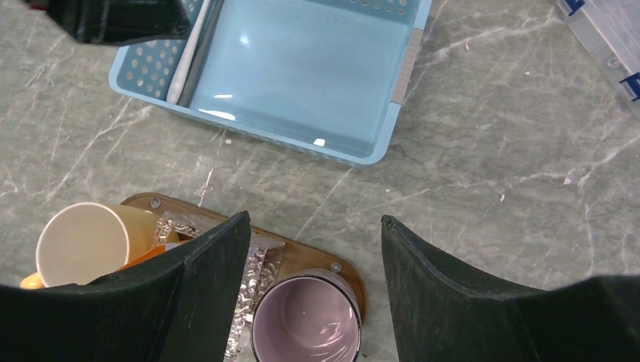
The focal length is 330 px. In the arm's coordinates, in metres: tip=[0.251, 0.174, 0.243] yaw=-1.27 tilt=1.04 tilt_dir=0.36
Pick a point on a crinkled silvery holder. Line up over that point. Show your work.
Crinkled silvery holder: pixel (189, 225)
Spot straight below the gripper: (344, 228)
Offset right in the picture ≈ -0.129 m
Offset up in the picture ≈ 0.000 m
Picture right, in the arm's axes = (cos(yaw), sin(yaw)) = (cos(-1.27), sin(-1.27)) = (0.296, -0.955)
Picture up, in the arm's axes = (-sin(yaw), cos(yaw)) = (0.955, 0.296)
Move = offset right · picture right + offset up · picture up = -0.129 · (0.296, -0.955) + 0.000 · (0.955, 0.296) = (-0.038, 0.123) m
New position = tip + move = (0.251, 0.174) + (-0.038, 0.123) = (0.213, 0.297) m
Length of the move = √((-0.038)² + 0.123²) = 0.129 m
Already lined up (within 0.02 m)? 0.129 ≥ 0.02, so no
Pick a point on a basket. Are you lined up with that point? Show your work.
Basket: pixel (307, 64)
Spot straight below the gripper: (344, 228)
Offset right in the picture ≈ -0.044 m
Offset up in the picture ≈ 0.202 m
Picture right, in the arm's axes = (cos(yaw), sin(yaw)) = (cos(-1.27), sin(-1.27)) = (0.296, -0.955)
Picture up, in the arm's axes = (-sin(yaw), cos(yaw)) = (0.955, 0.296)
Move = offset right · picture right + offset up · picture up = -0.044 · (0.296, -0.955) + 0.202 · (0.955, 0.296) = (0.180, 0.102) m
New position = tip + move = (0.251, 0.174) + (0.180, 0.102) = (0.431, 0.276) m
Length of the move = √(0.180² + 0.102²) = 0.207 m
Lined up (within 0.02 m)? 0.207 ≥ 0.02, so no
